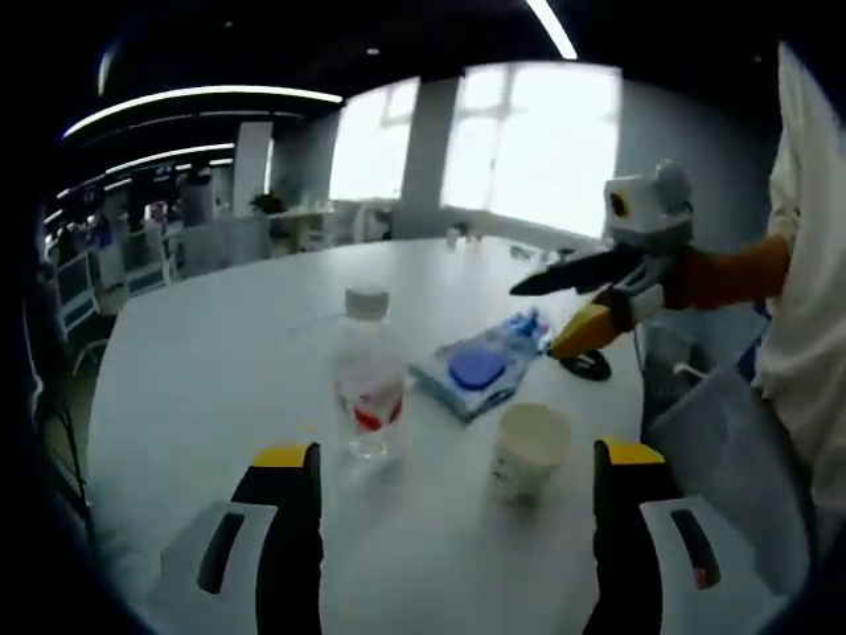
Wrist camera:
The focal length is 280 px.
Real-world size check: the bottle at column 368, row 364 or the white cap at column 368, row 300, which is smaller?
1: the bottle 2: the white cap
2
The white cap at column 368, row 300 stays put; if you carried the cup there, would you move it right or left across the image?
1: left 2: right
1
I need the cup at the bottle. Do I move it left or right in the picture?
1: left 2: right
1
